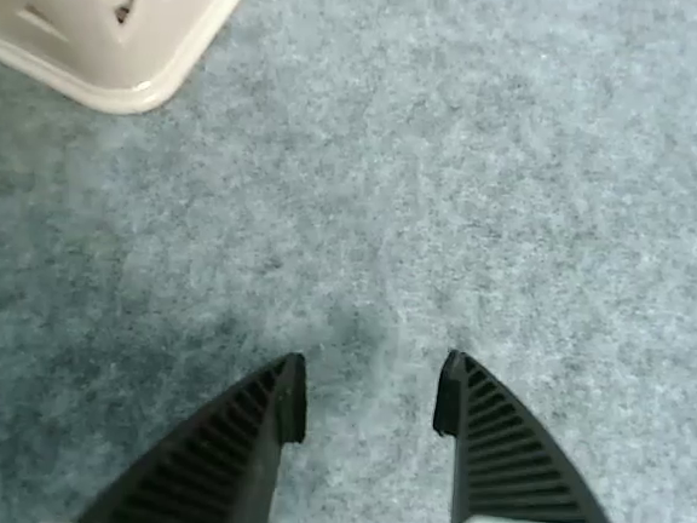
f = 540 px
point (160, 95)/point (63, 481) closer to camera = Point (63, 481)
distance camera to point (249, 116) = 16 centimetres
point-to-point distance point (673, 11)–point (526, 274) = 12 centimetres
